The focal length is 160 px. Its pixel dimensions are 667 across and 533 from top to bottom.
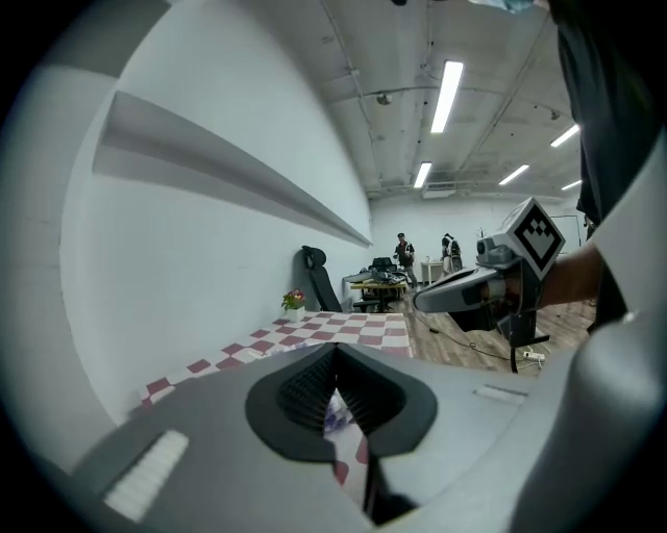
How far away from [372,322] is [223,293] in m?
0.631

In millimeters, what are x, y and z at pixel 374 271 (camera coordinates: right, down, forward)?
(483, 61, 1821)

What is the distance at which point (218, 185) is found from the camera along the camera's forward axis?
20.69 inches

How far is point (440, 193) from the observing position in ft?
13.106

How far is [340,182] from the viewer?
178.0 centimetres

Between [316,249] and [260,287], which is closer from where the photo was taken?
[260,287]

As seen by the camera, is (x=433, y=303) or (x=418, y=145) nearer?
(x=433, y=303)

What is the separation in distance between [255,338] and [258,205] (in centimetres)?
65.0

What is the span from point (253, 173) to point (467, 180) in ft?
17.906

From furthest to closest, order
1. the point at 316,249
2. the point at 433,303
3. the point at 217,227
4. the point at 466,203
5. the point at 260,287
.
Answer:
the point at 466,203, the point at 316,249, the point at 260,287, the point at 217,227, the point at 433,303

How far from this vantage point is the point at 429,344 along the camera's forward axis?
5.217 feet

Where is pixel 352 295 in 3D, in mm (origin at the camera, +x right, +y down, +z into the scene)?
(301, 464, 2457)

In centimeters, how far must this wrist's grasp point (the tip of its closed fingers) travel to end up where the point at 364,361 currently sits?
3.6

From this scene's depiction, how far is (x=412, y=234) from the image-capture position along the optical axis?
4.551 meters

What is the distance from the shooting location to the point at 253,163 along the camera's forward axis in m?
0.562

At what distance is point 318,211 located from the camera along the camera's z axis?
1355 mm

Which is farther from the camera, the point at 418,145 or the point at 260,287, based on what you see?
the point at 418,145

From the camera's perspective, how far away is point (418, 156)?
9.898ft

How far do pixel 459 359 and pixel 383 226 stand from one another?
4319 millimetres

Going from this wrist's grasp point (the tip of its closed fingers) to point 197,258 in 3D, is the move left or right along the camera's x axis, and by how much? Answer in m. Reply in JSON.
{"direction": "left", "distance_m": 0.489}

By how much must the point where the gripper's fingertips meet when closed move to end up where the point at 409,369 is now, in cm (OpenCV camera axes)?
(2.6, -0.7, -5.1)

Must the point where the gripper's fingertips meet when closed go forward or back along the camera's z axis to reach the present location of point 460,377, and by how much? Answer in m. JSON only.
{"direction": "back", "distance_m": 0.063}

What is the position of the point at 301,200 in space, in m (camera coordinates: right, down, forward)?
(-0.228, -0.468, 1.053)

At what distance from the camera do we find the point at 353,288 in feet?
5.919

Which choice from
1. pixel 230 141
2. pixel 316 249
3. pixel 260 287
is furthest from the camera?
pixel 316 249

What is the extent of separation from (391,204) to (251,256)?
16.709 feet

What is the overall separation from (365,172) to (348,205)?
220.8 centimetres
